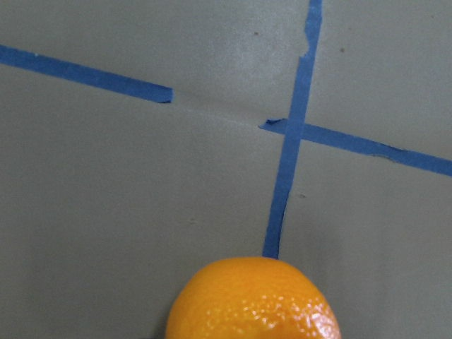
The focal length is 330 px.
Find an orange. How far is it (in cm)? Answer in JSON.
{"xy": [245, 298], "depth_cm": 12.6}
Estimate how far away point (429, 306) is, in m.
0.191
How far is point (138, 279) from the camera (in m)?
0.167
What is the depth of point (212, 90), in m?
0.189
